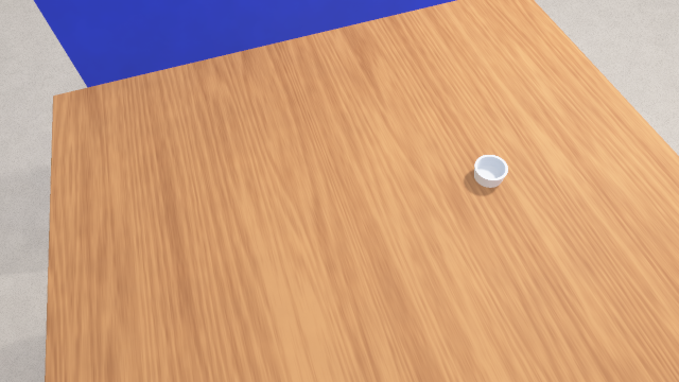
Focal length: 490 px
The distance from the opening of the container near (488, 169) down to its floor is 0.015 m.
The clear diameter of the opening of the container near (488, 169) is 0.033 m.
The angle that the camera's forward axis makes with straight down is 35°.
